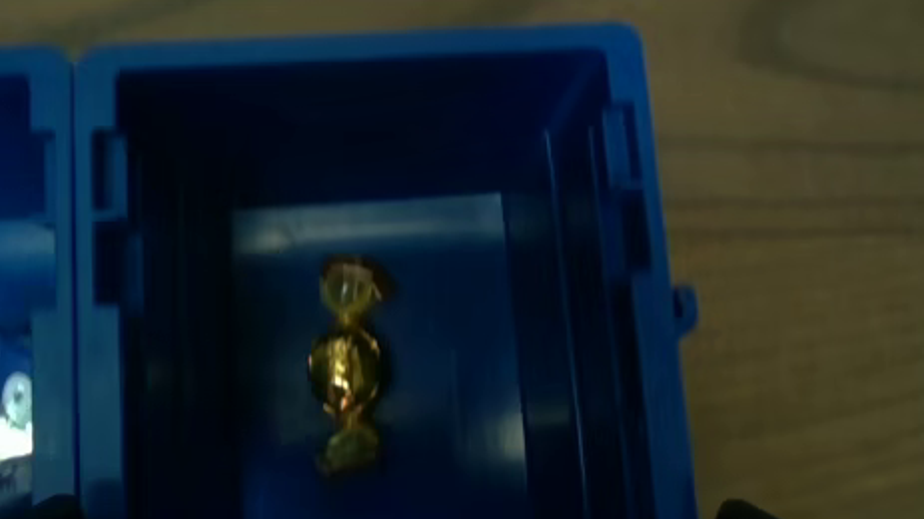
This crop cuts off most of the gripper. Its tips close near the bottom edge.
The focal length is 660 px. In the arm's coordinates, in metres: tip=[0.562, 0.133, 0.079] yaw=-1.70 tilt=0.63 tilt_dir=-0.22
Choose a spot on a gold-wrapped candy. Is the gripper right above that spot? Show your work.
Gold-wrapped candy: at (350, 374)
Spot straight below the gripper: (386, 450)
Error right in the image ~ -0.011 m
Error up in the image ~ 0.020 m
Image right, in the arm's axes = (cos(yaw), sin(yaw)) = (cos(-1.70), sin(-1.70)) = (-0.129, -0.992)
Image up, in the arm's axes = (-sin(yaw), cos(yaw)) = (0.992, -0.129)
Move = error right * image right + error up * image up = -0.011 * (-0.129, -0.992) + 0.020 * (0.992, -0.129) = (0.021, 0.008) m
Target = tip + move = (0.562, 0.133) + (0.021, 0.008) = (0.583, 0.141) m
Distance to move = sqrt(0.021**2 + 0.008**2) = 0.022 m
Lined up (within 0.02 m)? 0.022 >= 0.02, so no
